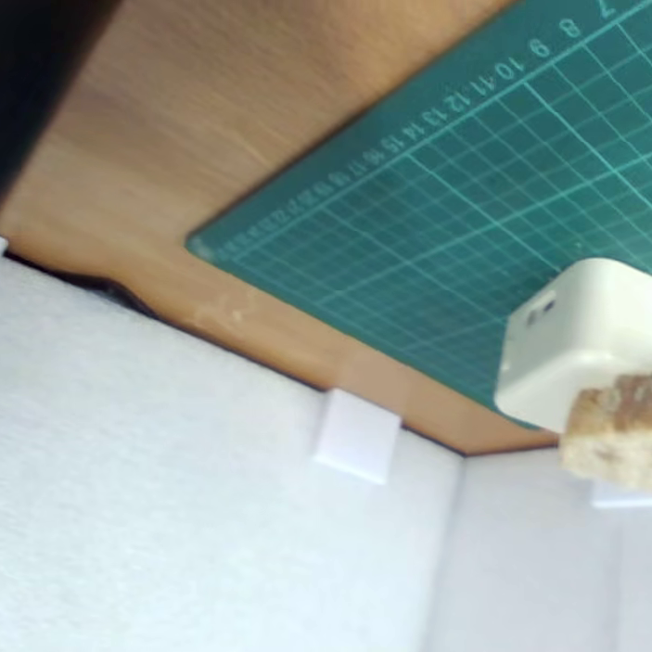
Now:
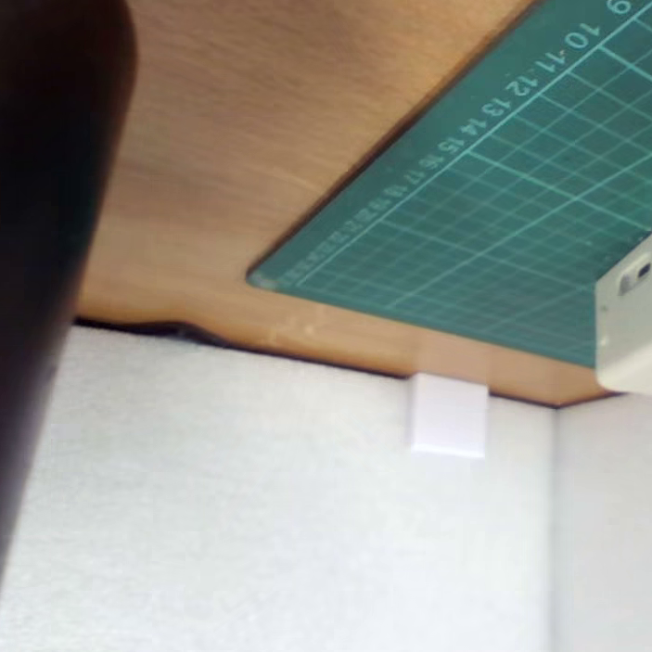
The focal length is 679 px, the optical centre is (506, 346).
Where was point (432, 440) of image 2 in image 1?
[336, 455]
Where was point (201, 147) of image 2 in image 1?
[171, 99]
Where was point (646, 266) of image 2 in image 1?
[551, 302]
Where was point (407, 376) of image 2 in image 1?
[325, 389]
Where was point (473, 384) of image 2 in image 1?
[388, 412]
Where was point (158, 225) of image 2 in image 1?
[115, 170]
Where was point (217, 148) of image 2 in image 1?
[185, 104]
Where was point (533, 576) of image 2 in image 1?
[405, 613]
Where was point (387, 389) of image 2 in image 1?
[303, 396]
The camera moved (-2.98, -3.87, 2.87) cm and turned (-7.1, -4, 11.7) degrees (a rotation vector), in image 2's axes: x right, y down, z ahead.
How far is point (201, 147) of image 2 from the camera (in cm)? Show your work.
Match in image 1: (171, 99)
Lens distortion: small
Without the rotation = (171, 99) rotated by (7.1, 4, -11.7) degrees = (162, 81)
Parallax in y = 81 - 147 = -66 px
Pixels from centre = 81 - 346 = -265 px
Depth = (focal length * move down - pixels from centre * move ahead) / parallax = (679 * (-3.87) - (-265) * 2.87) / (-66) = (-2627.73 - (-760.55)) / (-66) = -1867.18 / (-66) = 28.3 cm
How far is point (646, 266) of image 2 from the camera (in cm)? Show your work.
Match in image 1: (551, 302)
Lens distortion: small
Without the rotation = (551, 302) rotated by (7.1, 4, -11.7) degrees = (581, 203)
Parallax in x = 581 - 646 = -65 px
Pixels from centre = 581 - 506 = 75 px
Depth = (focal length * move right - pixels from centre * move ahead) / parallax = (679 * (-2.98) - 75 * 2.87) / (-65) = (-2023.42 - 215.25) / (-65) = -2238.67 / (-65) = 34.4 cm
